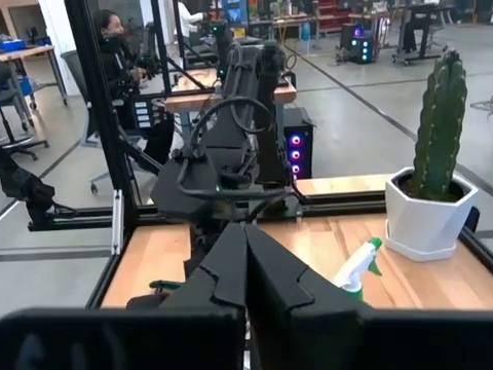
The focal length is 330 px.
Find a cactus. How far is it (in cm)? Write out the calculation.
Position in the image: (445, 96)
Opposite edges: (431, 199), (446, 53)
Apparent span = sqrt((446 - 431)^2 + (199 - 53)^2) = 147 px
True span: about 24.7 cm
Distance from the camera = focal length * true span / apparent span = 330 * 24.7 / 147 = 55.4 cm
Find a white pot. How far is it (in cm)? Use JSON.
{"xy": [424, 221], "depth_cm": 58.4}
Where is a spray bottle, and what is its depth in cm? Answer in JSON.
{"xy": [361, 263], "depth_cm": 43.1}
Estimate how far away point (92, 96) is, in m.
0.69
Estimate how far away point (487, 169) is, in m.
2.55
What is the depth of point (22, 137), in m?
4.02
